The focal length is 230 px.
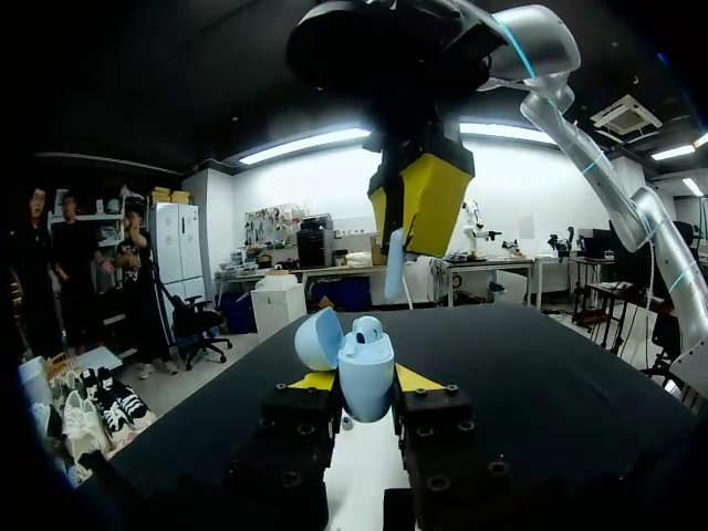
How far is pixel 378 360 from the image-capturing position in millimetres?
88

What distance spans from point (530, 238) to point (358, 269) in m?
2.078

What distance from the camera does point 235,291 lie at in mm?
3243

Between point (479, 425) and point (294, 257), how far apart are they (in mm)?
3297

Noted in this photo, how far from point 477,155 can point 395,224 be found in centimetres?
350.1

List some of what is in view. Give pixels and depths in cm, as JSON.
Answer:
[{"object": "case", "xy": [367, 377], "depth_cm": 8.5}]

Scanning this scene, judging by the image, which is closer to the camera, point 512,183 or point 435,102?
point 435,102

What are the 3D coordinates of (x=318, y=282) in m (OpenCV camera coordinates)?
(-0.636, 0.049, 2.806)

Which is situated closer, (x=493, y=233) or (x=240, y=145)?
(x=493, y=233)

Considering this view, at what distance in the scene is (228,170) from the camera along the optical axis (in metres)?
3.187

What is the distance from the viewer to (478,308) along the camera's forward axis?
61.2 centimetres

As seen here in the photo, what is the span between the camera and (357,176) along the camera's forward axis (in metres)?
3.053

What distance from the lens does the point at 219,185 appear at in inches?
119.31

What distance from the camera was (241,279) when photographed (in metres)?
2.825

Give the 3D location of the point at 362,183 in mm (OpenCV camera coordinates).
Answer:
(-110, -1326, 3055)

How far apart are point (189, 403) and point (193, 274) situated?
10.866 feet

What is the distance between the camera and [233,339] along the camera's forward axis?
2.492 m

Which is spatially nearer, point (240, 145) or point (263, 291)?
point (263, 291)
